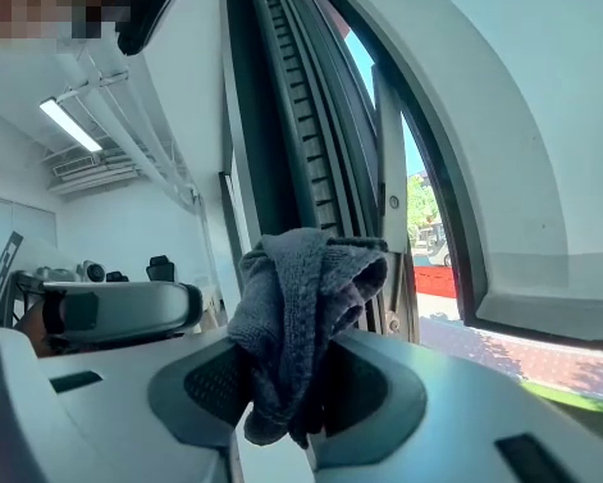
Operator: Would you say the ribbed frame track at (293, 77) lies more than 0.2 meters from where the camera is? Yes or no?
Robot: no
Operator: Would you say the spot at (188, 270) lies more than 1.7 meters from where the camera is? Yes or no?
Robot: yes
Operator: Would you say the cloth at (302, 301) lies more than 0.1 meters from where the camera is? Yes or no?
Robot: no
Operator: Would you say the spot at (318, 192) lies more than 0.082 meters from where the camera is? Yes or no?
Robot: yes
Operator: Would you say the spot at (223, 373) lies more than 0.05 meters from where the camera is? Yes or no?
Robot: yes
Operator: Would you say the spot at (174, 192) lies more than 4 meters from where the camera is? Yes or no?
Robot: no
